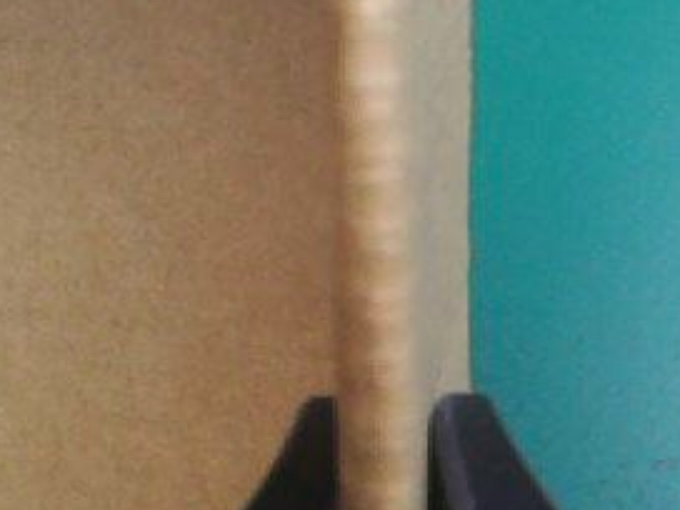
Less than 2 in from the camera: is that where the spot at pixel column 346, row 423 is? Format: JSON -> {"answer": false}
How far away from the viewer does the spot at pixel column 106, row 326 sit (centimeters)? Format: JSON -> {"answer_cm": 19.8}
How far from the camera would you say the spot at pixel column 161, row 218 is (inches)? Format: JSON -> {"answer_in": 7.5}
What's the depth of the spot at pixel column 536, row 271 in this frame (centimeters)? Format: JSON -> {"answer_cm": 42.6}
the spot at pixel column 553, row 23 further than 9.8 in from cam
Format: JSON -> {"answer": true}
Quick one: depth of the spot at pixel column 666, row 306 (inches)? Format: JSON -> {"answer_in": 16.0}
